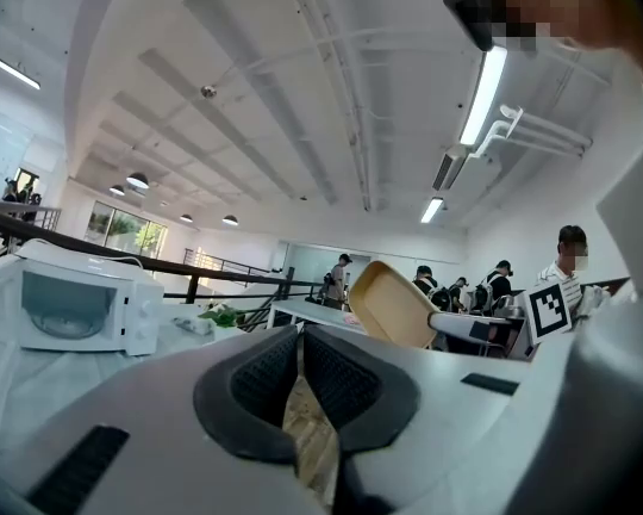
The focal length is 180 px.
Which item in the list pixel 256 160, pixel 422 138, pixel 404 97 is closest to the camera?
pixel 404 97

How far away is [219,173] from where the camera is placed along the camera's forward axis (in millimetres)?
4553

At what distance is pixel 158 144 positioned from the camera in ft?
10.102

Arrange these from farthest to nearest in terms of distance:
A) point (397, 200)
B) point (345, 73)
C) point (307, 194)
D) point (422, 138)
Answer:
point (307, 194) → point (397, 200) → point (422, 138) → point (345, 73)

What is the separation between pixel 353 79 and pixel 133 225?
7652 mm

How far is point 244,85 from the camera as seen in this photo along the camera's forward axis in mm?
1941

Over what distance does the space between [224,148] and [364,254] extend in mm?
5019

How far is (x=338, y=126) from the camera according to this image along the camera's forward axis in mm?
2717

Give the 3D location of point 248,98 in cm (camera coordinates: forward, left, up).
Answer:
(222.6, 119.9, 271.9)

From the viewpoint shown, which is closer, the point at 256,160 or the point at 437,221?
the point at 256,160

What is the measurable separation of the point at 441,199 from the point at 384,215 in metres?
2.461

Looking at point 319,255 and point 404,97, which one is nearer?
point 404,97

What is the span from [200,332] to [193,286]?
66.7 centimetres

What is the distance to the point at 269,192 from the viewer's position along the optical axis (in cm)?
606.9

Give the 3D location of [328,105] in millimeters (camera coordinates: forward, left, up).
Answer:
(2271, -164, 2376)

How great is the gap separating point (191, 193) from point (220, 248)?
2.453 m

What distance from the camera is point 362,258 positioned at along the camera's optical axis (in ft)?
18.874

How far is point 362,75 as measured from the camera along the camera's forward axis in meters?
1.541

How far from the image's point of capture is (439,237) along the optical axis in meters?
4.960

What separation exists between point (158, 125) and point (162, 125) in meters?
0.092

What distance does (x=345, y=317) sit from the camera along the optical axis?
206.5 cm

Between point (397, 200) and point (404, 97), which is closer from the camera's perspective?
point (404, 97)

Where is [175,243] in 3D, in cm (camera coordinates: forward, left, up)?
(577.2, 574.0, 42.4)
